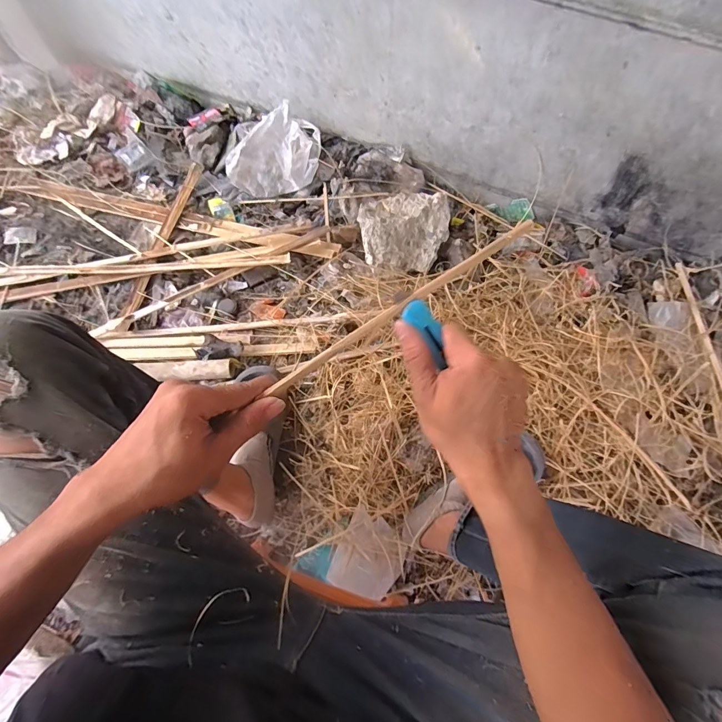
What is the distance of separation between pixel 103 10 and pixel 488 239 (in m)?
1.19

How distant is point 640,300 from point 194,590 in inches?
43.31

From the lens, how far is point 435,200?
35.70 inches

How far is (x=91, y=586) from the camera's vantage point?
1.214 feet

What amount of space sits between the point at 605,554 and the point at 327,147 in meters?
1.07

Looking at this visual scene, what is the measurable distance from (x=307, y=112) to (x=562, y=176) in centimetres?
67.1

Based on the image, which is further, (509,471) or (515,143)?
(515,143)

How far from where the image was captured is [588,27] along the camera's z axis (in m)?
0.66

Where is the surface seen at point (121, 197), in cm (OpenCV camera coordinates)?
(-63.7, -43.3, 100.6)

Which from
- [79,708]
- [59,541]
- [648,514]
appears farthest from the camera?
[648,514]

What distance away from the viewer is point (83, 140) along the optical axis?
106.0cm

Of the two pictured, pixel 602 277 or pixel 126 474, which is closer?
pixel 126 474

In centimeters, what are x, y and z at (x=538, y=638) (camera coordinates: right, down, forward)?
(13.0, 20.3, 27.7)

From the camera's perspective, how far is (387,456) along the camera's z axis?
76.9cm

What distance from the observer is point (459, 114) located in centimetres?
86.6

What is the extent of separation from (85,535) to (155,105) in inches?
49.75

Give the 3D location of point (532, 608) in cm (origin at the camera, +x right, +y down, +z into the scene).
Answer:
(12.5, 18.0, 27.6)

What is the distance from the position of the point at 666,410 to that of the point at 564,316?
11.41 inches

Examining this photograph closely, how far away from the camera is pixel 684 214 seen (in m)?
0.86

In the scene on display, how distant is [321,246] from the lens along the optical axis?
947 millimetres

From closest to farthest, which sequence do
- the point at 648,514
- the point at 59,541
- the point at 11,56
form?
the point at 59,541 < the point at 648,514 < the point at 11,56

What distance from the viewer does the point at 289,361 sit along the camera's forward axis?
2.788ft

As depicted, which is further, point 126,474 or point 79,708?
point 79,708
